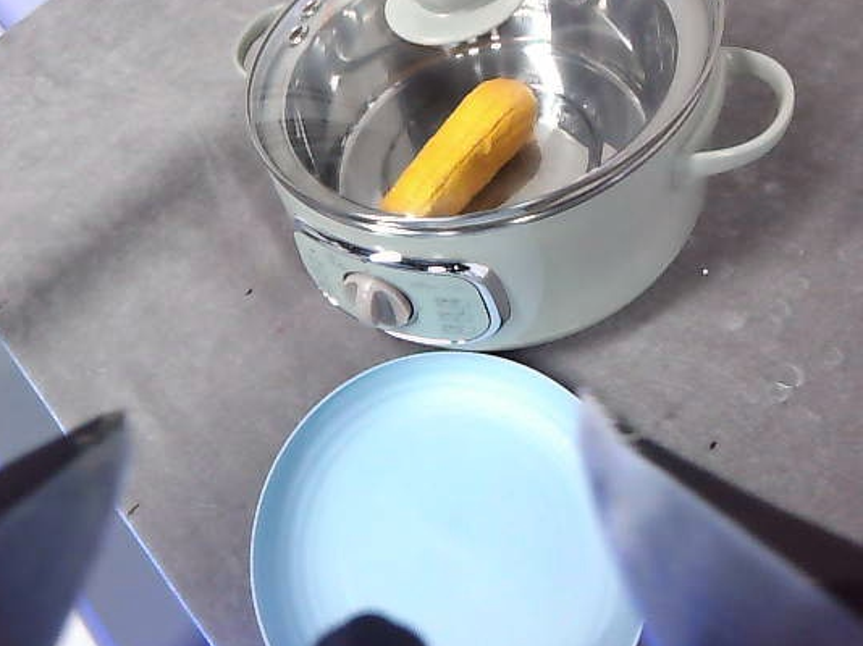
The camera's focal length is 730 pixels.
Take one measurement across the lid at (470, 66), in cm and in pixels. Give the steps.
Actual size ≈ 23.5 cm
Endpoints: (252, 74), (711, 59)
Apparent size = √((711 − 252)² + (74 − 59)²) = 459 px
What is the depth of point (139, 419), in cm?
47.8
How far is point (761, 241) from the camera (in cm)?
42.0
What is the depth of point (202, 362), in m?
0.488
